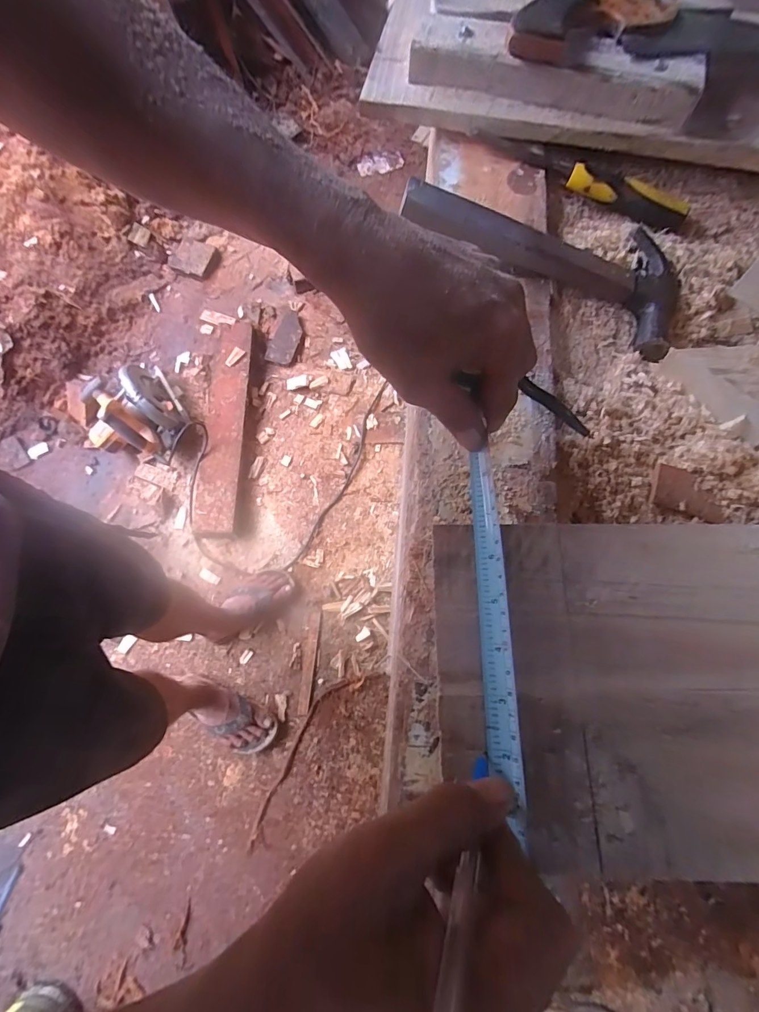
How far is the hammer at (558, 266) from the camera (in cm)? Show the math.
Opposite edges: (412, 178), (671, 331)
True size parallel to the image plane ~ 28.2 cm
Size in pixels = sqrt((671 - 412)**2 + (331 - 178)**2) = 301 px
Focal length ~ 420 px
Distance = focal length * true size / size in pixels = 420 * 28.2 / 301 = 39.3 cm
